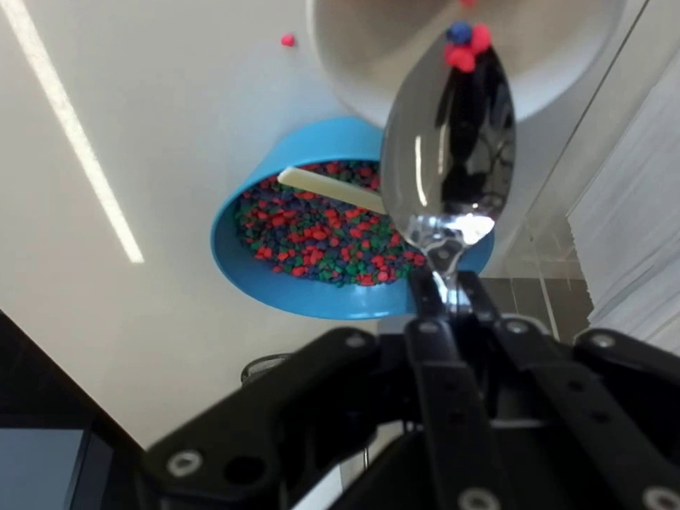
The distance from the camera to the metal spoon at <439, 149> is 15.1cm.
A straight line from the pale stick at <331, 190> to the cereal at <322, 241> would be 10.8cm long.
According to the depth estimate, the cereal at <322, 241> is 36.8cm from the camera.
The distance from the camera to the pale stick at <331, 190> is 26.3cm.
